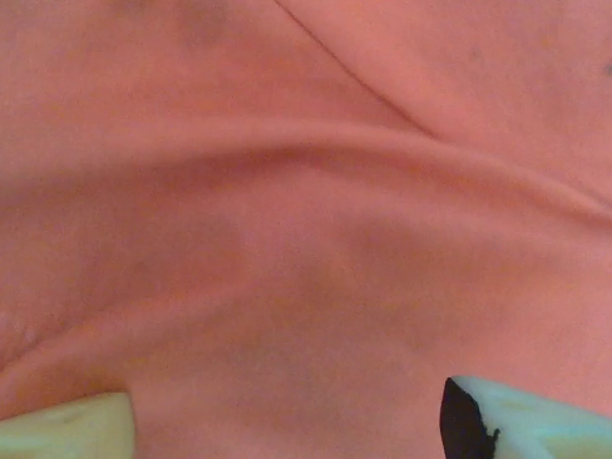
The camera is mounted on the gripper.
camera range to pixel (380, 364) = 5.0 in
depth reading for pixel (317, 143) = 4.6 in
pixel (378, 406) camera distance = 5.0 in
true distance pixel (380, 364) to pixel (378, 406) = 0.4 in
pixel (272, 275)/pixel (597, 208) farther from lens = Pixel (597, 208)
